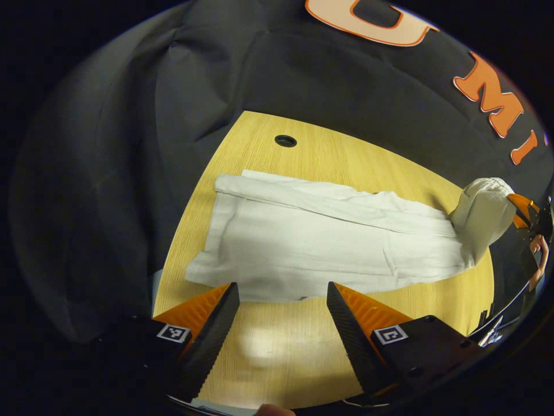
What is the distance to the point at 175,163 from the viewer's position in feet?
1.497

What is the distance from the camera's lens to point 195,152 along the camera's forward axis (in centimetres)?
46.4

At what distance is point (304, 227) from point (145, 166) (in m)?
0.493

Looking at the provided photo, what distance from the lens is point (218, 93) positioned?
374 mm

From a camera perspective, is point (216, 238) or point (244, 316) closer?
point (244, 316)

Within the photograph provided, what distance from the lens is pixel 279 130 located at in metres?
0.496

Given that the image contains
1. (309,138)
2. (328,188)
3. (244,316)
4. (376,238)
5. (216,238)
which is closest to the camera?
(244,316)

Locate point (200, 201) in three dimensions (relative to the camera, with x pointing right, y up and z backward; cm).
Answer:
(-13.2, 1.2, -30.0)

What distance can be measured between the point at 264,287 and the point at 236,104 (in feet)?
1.748

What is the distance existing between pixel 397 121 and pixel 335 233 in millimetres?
464

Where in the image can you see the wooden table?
(284, 352)

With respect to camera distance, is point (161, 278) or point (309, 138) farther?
point (309, 138)

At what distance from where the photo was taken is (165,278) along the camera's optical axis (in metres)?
0.207

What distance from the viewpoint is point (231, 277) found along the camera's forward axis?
0.755ft

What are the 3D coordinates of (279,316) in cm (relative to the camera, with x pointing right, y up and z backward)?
(0.2, -16.3, -20.7)

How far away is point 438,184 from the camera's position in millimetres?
565

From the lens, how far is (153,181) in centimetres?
48.5

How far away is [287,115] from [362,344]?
24.19 inches
